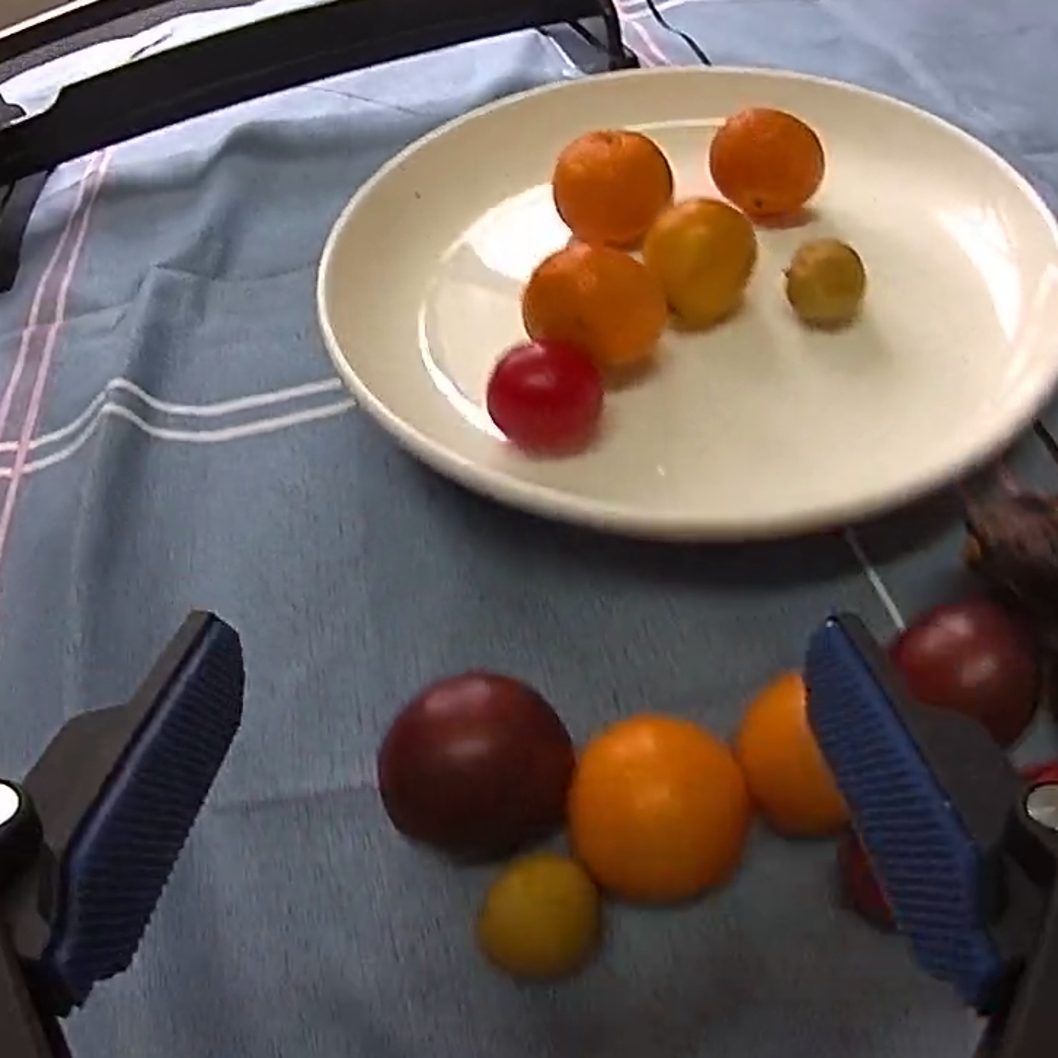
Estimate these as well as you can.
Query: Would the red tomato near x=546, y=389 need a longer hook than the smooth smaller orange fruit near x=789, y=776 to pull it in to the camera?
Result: yes
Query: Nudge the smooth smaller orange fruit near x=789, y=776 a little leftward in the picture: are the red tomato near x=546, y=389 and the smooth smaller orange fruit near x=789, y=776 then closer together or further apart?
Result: closer together
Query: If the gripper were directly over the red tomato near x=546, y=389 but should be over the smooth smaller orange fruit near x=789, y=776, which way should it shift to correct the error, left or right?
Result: right
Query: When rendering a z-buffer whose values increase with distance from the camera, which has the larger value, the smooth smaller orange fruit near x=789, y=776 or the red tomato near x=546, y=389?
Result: the red tomato
